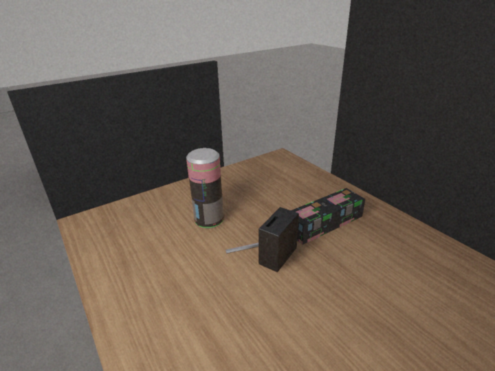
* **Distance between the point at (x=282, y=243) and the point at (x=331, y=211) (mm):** 125 mm
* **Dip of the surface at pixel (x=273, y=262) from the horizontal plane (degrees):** 90°
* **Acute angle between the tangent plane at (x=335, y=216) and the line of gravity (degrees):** 1°
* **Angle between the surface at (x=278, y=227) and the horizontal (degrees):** 0°
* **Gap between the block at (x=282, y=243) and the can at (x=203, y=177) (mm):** 107 mm
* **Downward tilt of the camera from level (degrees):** 31°
